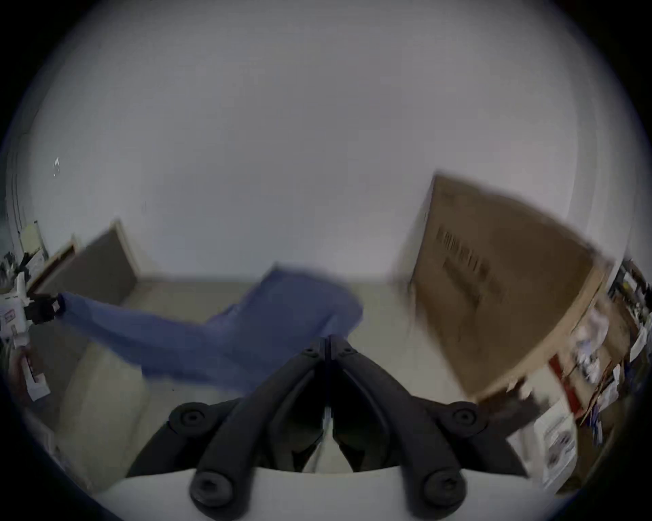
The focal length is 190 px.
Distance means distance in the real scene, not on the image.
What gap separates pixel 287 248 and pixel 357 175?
0.703ft

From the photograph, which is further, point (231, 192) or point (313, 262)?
point (313, 262)

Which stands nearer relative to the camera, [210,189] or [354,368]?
[354,368]

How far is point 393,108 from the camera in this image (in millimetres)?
275

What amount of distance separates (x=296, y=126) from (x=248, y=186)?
0.482ft

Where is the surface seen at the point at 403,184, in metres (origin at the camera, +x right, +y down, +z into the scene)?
(0.160, -0.159, 0.359)

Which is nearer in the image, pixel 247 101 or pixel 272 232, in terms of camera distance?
pixel 247 101

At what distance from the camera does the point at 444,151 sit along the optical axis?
0.32 meters

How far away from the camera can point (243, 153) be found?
0.31 m

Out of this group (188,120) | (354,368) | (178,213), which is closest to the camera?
(354,368)

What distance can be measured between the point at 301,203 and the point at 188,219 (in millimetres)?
266

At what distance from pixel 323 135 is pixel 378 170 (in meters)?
0.12

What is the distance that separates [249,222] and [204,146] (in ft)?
0.62

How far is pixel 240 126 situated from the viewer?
277 millimetres

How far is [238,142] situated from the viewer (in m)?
0.29

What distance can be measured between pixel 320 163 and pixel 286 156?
6.4cm

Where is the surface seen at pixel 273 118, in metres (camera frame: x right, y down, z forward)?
(-0.095, -0.255, 0.277)

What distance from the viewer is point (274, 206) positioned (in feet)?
1.21

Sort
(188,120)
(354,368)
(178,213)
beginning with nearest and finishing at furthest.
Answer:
(354,368) → (188,120) → (178,213)

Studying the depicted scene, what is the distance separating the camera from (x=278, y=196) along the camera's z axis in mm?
359

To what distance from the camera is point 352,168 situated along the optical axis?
339 mm

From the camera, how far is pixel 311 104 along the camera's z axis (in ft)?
0.88

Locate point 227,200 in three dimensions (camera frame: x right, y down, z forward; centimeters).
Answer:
(-20.2, -12.5, 35.2)
